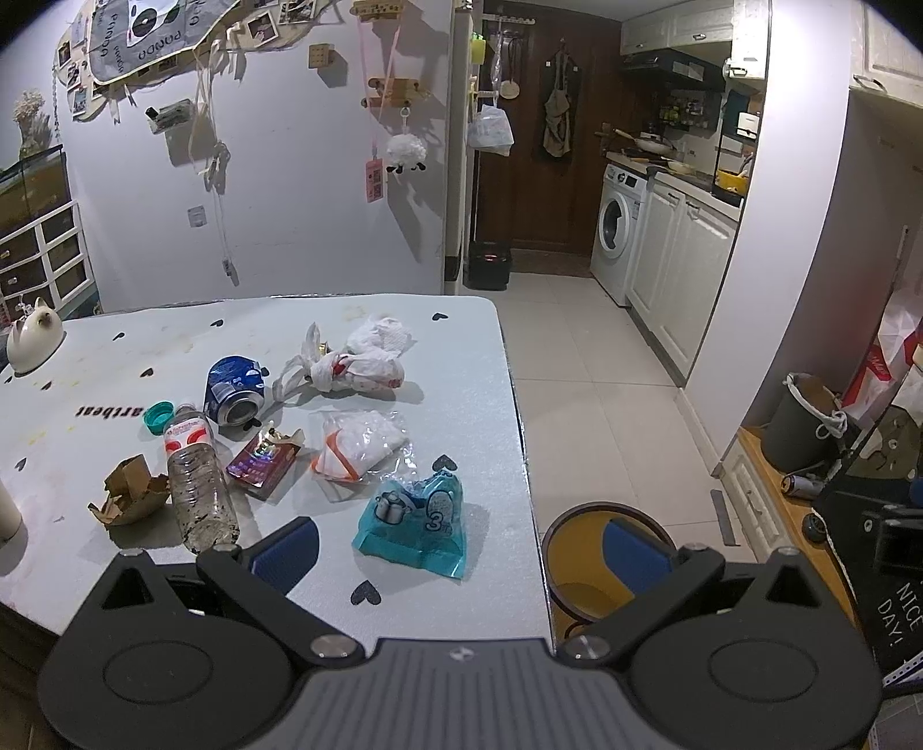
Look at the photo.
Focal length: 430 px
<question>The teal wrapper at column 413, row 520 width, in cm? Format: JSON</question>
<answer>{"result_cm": 8.8}</answer>
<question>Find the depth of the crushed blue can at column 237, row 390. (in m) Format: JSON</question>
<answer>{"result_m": 0.465}</answer>
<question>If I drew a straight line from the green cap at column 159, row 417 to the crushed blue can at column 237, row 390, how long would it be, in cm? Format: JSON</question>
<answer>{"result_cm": 15.8}</answer>
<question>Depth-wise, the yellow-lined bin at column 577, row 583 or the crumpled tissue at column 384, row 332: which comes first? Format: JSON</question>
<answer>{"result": "crumpled tissue"}</answer>
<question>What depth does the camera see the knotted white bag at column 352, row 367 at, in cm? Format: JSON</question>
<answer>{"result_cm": 53.7}</answer>
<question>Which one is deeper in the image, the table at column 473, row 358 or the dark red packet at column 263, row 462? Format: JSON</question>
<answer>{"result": "table"}</answer>
